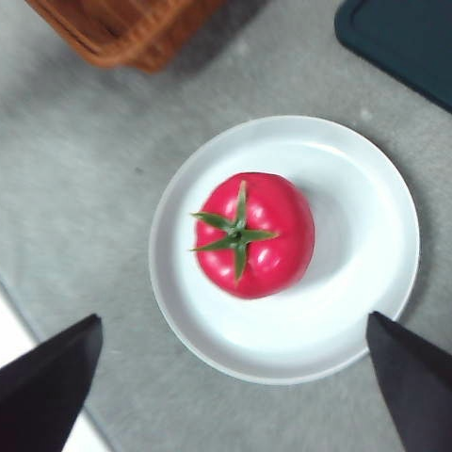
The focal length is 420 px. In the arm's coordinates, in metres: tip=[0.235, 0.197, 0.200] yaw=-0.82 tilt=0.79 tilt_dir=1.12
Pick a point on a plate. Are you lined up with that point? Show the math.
Plate: at (368, 188)
Spot straight below the gripper: (321, 356)
Error right in the picture ≈ 0.039 m
Error up in the picture ≈ 0.109 m
Picture right, in the arm's axes = (cos(yaw), sin(yaw)) = (cos(-0.82), sin(-0.82)) = (0.682, -0.731)
Picture up, in the arm's axes = (-sin(yaw), cos(yaw)) = (0.731, 0.682)
Move = error right × picture right + error up × picture up = 0.039 × (0.682, -0.731) + 0.109 × (0.731, 0.682) = (0.106, 0.046) m
Target = tip + move = (0.235, 0.197) + (0.106, 0.046) = (0.341, 0.243) m
Distance to move = √(0.106² + 0.046²) = 0.116 m
Lined up (within 0.02 m)? 0.116 ≥ 0.02, so no
